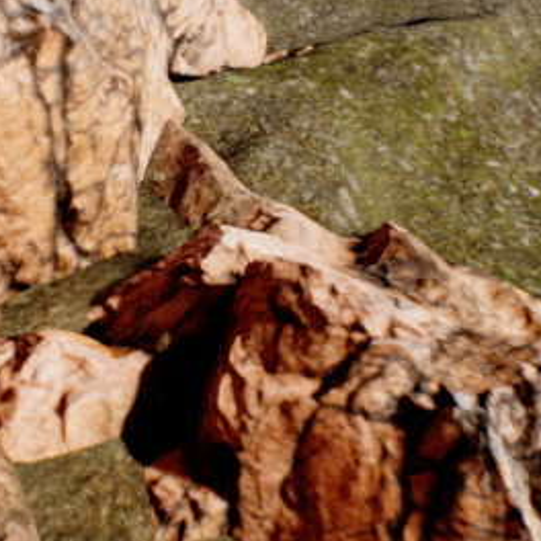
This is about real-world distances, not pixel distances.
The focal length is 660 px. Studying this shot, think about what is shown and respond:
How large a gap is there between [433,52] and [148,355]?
4335cm

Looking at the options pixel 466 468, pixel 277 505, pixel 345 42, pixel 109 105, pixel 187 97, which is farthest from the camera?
pixel 345 42

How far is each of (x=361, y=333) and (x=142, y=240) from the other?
1465 centimetres

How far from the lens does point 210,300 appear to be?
2590cm

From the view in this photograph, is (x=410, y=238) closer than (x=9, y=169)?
No

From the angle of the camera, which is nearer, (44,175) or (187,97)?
(44,175)

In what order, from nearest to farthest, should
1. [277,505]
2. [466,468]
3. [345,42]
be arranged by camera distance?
1. [466,468]
2. [277,505]
3. [345,42]

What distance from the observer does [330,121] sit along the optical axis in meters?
44.1

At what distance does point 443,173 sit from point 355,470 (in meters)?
31.3

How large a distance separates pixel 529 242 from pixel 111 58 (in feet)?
92.1

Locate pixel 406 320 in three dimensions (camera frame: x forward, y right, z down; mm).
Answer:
(22397, 4253, 1459)

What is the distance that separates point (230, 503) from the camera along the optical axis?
66.8 ft

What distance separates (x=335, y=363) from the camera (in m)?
21.5

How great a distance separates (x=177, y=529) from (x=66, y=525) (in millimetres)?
3127

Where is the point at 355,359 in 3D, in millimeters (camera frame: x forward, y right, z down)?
(21298, 2477, 2593)

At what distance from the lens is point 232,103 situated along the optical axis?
44.6 meters

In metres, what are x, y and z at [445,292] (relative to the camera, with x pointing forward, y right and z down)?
(30.17, 7.41, 0.71)

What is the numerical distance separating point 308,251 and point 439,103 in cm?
2598

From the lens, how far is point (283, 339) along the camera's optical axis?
22.5 metres

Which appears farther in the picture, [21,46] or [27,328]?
[27,328]

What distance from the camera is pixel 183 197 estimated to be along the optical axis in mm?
35016

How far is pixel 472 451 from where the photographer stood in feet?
61.8

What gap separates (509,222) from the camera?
44161 millimetres
